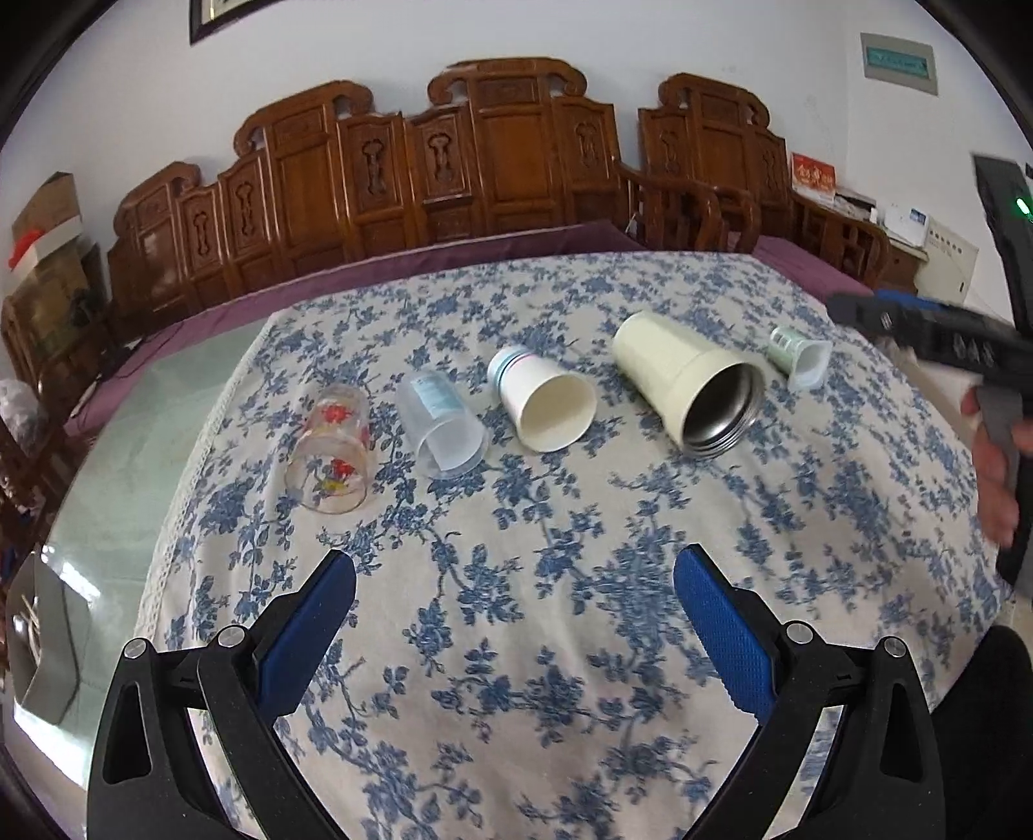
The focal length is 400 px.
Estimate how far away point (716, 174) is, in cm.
110.8
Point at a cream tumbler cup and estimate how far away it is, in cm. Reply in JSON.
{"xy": [722, 409], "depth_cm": 31.1}
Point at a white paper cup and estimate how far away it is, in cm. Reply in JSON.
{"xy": [550, 404], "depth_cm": 30.5}
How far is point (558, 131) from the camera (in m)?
1.017
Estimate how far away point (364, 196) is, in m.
1.047
